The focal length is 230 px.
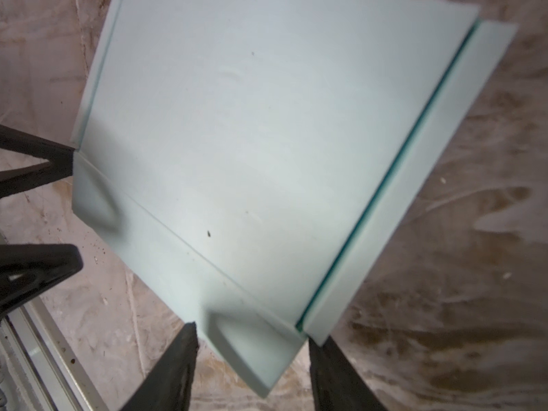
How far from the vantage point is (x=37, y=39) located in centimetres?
19.8

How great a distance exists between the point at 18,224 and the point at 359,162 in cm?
31.6

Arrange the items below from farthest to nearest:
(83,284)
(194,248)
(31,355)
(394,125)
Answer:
(31,355)
(83,284)
(194,248)
(394,125)

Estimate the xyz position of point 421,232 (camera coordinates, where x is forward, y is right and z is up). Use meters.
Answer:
(0.107, 0.063, -0.011)

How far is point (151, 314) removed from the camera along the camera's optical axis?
0.506 feet

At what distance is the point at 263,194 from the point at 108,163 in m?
0.088

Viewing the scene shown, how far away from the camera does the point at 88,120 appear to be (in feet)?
0.375

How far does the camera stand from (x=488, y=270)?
0.100 meters

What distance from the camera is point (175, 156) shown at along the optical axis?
95mm

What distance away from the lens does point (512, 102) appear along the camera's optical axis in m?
0.098

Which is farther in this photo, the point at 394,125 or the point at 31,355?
the point at 31,355

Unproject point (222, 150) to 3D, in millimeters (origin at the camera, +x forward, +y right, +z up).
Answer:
(86, -20, 20)

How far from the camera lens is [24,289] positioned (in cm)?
8.6

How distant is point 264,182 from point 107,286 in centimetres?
16.8

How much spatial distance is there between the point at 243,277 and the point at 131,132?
0.271 feet

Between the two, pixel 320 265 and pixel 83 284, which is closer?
pixel 320 265

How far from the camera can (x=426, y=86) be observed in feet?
0.211

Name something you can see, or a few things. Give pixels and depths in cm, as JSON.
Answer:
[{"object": "narrow side strip", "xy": [406, 176], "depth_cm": 6.7}]
